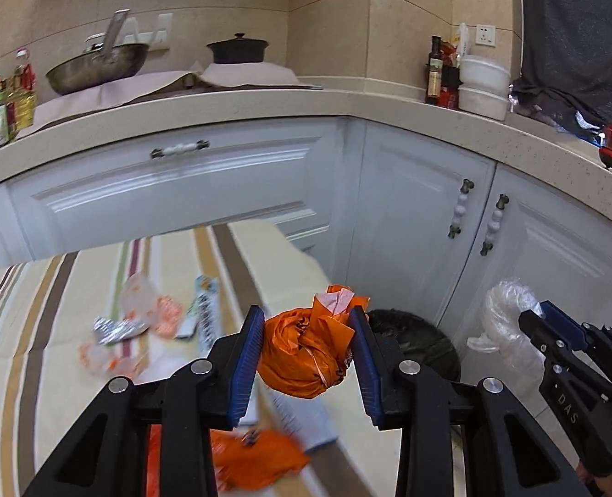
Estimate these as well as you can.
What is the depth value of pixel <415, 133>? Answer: 20.0 inches.
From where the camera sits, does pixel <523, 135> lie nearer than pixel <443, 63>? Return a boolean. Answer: True
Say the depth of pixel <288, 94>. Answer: 20.8 inches.
